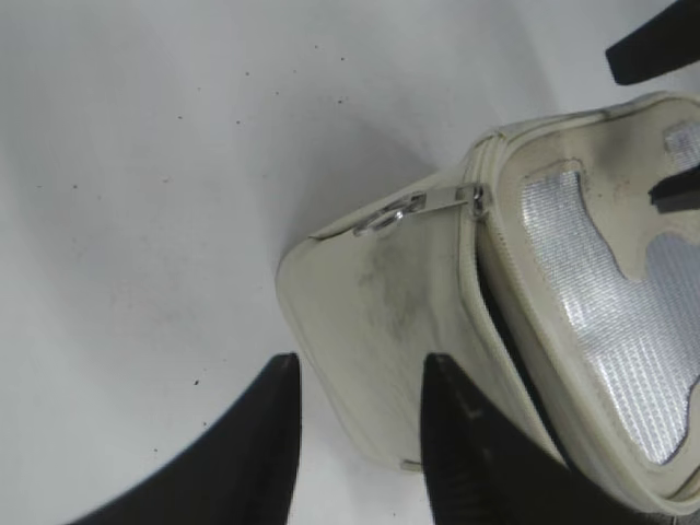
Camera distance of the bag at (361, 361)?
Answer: around 23.2 centimetres
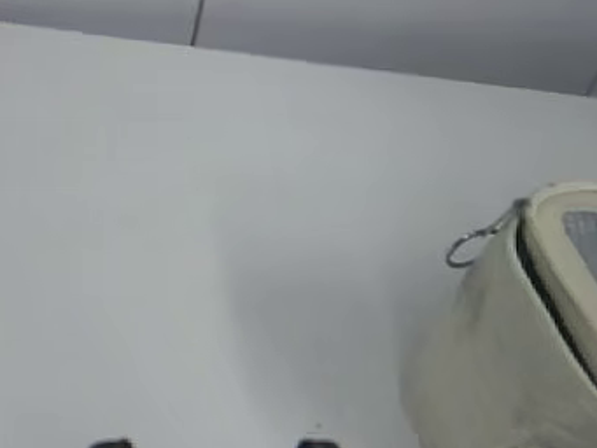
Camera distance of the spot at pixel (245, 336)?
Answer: around 47.3 centimetres
